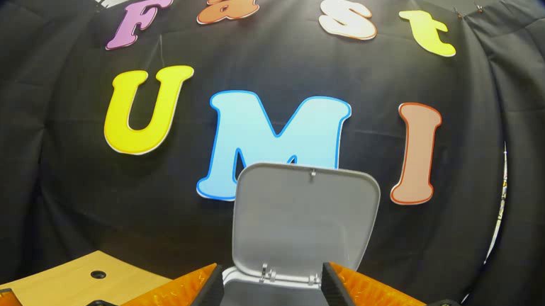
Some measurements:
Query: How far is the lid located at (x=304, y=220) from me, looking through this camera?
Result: Around 27.0 cm.
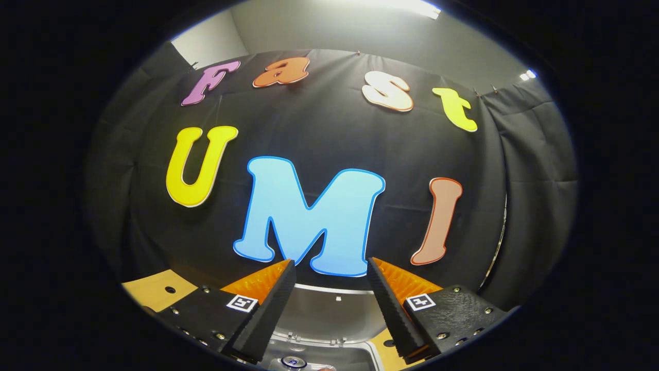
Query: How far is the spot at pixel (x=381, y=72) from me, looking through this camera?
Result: Around 44.1 cm.
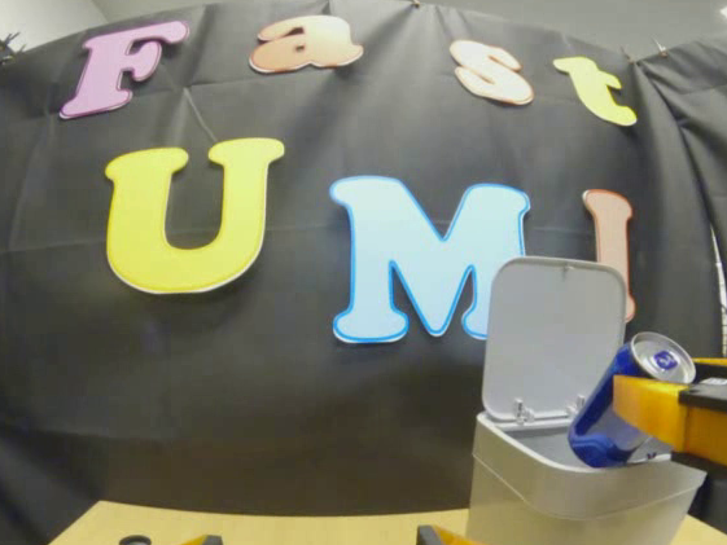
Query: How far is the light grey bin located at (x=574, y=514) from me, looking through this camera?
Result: Around 23.0 cm.
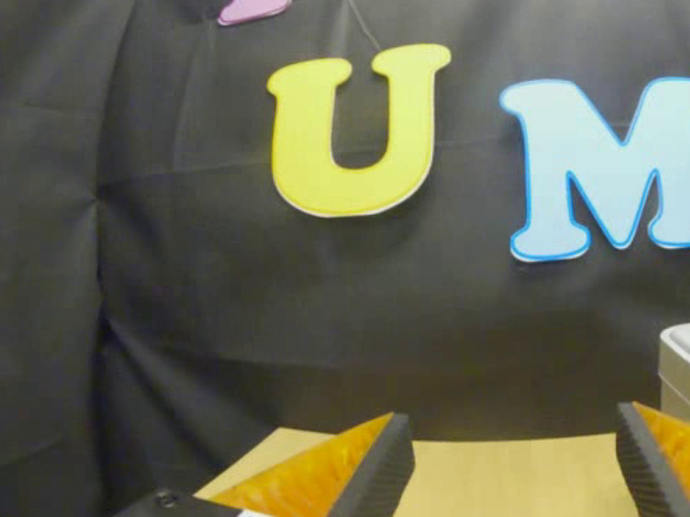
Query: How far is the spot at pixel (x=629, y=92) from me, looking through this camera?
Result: Around 60.8 cm.
